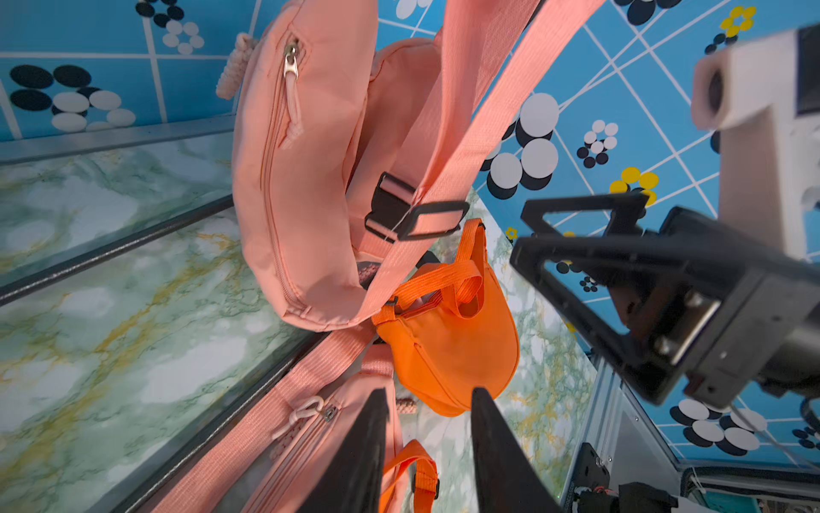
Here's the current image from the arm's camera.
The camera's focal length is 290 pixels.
Q1. How do I get my jaws over to the pink bag at pixel (317, 140)? Need all three directions.
A. left 9.5 cm, down 4.8 cm, forward 20.6 cm
B. left 9.5 cm, up 4.8 cm, forward 20.6 cm
C. right 9.5 cm, up 4.8 cm, forward 20.6 cm
D. right 9.5 cm, down 4.8 cm, forward 20.6 cm
A1. B.

Q2. How do I get my jaws over to the strap at pixel (411, 455)? Need all three directions.
A. left 1.3 cm, down 23.6 cm, forward 11.2 cm
B. left 1.3 cm, up 23.6 cm, forward 11.2 cm
A2. A.

